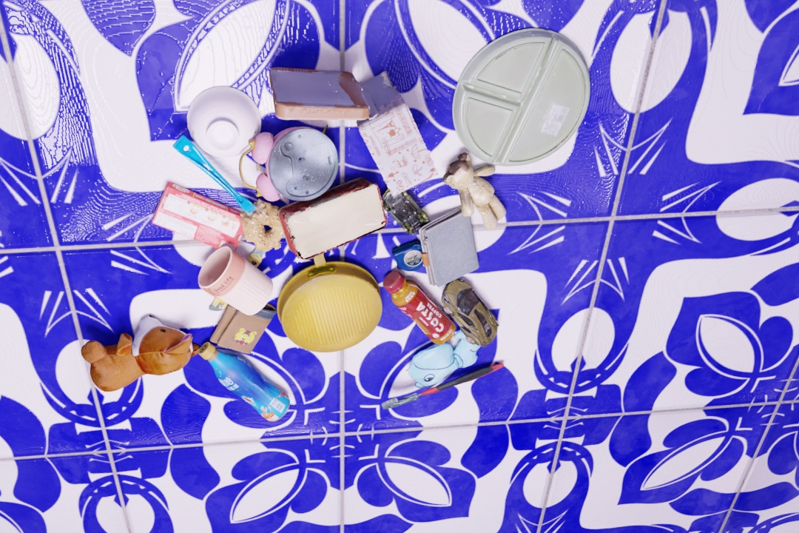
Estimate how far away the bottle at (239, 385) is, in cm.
133.5
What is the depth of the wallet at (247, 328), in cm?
128.4
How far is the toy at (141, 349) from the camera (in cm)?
125.8
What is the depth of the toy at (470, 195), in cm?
117.0
